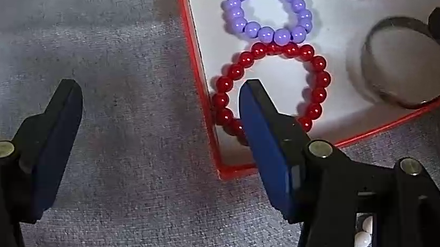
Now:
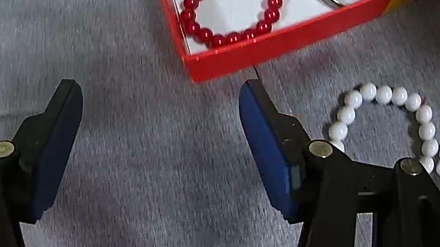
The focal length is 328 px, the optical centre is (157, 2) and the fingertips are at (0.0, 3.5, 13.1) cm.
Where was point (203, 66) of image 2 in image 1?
[234, 168]
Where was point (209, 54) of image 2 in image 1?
[242, 153]
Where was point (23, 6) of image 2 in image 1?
[25, 49]
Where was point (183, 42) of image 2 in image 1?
[212, 131]
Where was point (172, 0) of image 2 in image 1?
[202, 75]
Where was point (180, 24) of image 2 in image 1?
[209, 109]
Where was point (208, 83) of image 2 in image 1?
[237, 181]
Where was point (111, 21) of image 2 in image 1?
[128, 85]
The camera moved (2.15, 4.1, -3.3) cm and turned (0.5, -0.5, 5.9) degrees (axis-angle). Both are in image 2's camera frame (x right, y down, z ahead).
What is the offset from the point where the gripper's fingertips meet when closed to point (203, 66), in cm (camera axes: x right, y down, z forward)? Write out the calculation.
Same point in image 1: (234, 168)
Lens distortion: too large to triangulate
Estimated depth ~ 16.0 cm
Right of the camera = (x - centre x) * depth / focal length = (203 - 157) * 16.0 / 328 = 2.2 cm
Down from the camera = (y - centre y) * depth / focal length = (66 - 2) * 16.0 / 328 = 3.1 cm
From the fingertips = (right, down, depth) - fingertips = (2.2, 3.1, 16.0) - (0.0, 3.5, 13.1) = (2.2, -0.4, 2.9) cm
Is that point where the fingertips would close? no
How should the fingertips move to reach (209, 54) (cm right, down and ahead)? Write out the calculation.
Same point in image 1: (242, 153)
Lens distortion: too large to triangulate
Estimated depth ~ 15.2 cm
Right of the camera = (x - centre x) * depth / focal length = (209 - 157) * 15.2 / 328 = 2.4 cm
Down from the camera = (y - centre y) * depth / focal length = (54 - 2) * 15.2 / 328 = 2.4 cm
From the fingertips = (right, down, depth) - fingertips = (2.4, 2.4, 15.2) - (0.0, 3.5, 13.1) = (2.4, -1.1, 2.1) cm
Is that point where the fingertips would close? no
